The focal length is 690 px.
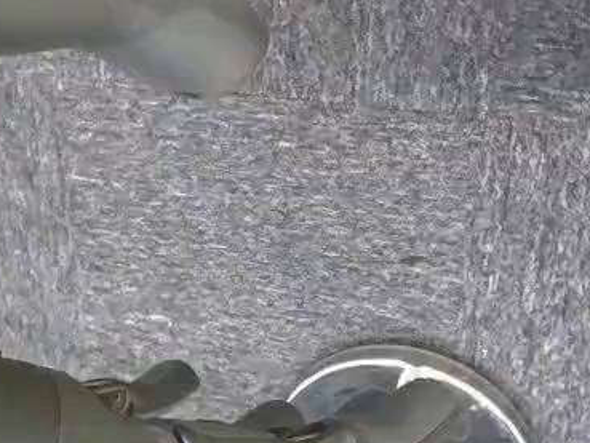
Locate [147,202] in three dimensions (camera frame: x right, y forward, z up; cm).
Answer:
(-17.2, 80.3, 2.2)

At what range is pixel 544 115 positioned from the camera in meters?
0.630

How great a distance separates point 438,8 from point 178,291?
438 millimetres

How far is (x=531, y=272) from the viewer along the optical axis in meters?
0.684

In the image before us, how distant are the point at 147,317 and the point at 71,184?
189 millimetres

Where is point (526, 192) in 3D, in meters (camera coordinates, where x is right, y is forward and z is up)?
(0.218, 0.659, 0.027)

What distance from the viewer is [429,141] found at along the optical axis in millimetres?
672

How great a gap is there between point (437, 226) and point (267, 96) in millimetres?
216

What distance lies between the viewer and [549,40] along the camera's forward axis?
607mm

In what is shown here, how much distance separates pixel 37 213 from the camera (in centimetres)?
86.4

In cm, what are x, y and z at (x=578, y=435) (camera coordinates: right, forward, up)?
(29.6, 72.6, -22.5)

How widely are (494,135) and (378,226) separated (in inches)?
5.86

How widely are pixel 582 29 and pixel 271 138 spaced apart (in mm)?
308

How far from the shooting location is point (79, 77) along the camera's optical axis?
2.546 feet

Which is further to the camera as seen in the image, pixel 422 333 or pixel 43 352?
pixel 43 352

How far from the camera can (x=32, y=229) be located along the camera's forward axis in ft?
2.869

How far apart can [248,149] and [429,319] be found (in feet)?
0.862

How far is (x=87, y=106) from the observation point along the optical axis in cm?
78.6

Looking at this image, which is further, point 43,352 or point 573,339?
point 43,352

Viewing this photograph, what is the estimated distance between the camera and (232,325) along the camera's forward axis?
82.3cm
